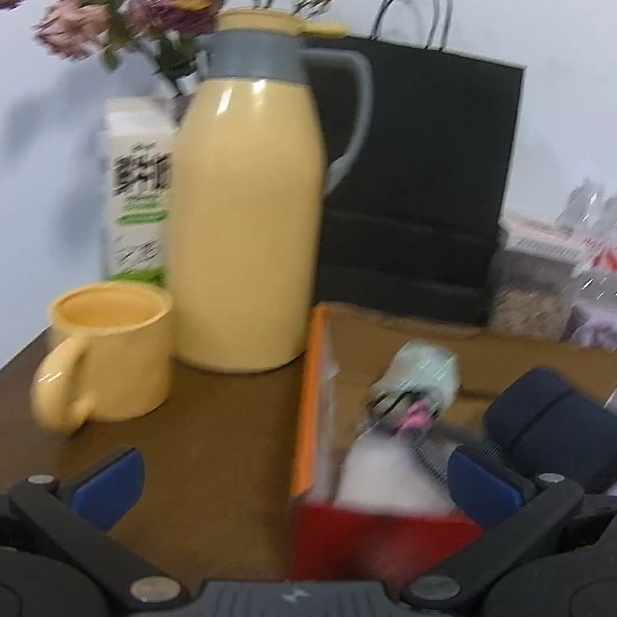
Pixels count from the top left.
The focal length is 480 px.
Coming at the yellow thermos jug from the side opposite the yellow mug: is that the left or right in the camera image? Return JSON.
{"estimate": "right"}
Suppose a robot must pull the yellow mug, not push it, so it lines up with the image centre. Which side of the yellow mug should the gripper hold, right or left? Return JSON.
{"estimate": "right"}
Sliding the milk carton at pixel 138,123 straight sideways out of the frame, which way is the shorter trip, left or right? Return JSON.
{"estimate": "left"}
